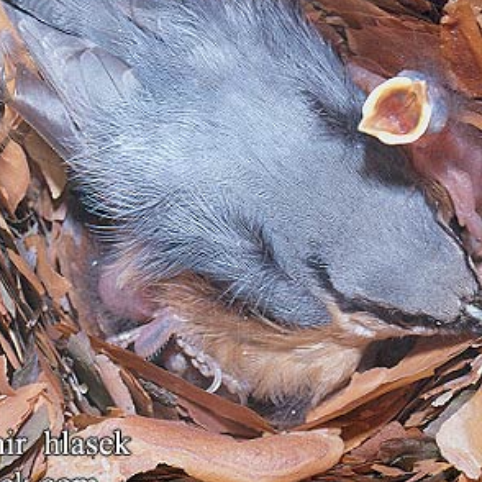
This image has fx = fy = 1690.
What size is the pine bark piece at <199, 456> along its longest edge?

Approximately 53 mm.

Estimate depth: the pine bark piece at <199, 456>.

Approximately 313 mm.

